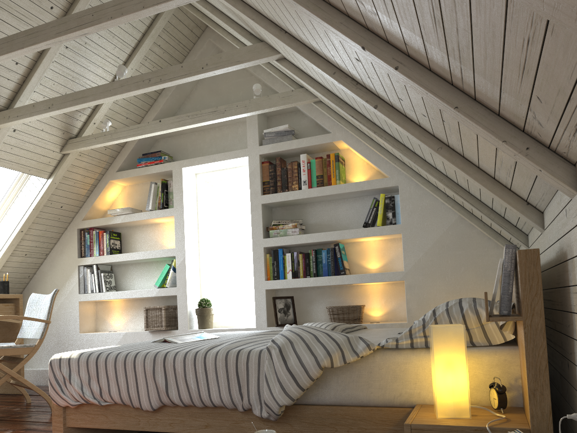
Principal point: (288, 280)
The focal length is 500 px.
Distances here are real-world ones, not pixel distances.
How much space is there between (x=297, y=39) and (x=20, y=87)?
7.49ft

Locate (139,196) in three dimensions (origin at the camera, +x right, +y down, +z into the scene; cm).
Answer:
(-134, -76, 446)

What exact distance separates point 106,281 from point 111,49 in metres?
1.89

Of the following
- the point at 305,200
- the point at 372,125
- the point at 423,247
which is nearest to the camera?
the point at 372,125

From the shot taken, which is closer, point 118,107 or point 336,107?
point 336,107

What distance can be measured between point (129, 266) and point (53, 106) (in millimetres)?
1691

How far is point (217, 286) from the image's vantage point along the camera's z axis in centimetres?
425

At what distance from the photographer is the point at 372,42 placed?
1155mm

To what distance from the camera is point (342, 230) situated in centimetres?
375

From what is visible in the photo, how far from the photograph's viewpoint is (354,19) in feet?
3.84

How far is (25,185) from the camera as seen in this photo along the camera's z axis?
4029 mm

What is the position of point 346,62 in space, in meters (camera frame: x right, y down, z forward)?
(0.19, -0.72, 1.64)

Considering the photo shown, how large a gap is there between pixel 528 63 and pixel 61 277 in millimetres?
4467

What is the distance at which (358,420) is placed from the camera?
1623 millimetres

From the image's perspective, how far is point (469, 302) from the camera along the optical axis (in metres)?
1.64

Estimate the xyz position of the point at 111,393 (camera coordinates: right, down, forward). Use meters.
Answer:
(-0.69, 0.44, 1.92)

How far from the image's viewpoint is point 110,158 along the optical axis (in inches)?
168

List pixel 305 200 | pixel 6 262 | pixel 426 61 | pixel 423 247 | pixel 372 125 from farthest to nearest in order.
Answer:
pixel 6 262, pixel 305 200, pixel 423 247, pixel 372 125, pixel 426 61

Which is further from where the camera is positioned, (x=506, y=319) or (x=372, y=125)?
(x=372, y=125)

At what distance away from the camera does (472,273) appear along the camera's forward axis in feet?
10.5

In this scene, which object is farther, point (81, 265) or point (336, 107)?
point (81, 265)

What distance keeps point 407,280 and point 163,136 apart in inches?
96.9

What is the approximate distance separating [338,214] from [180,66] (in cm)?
157
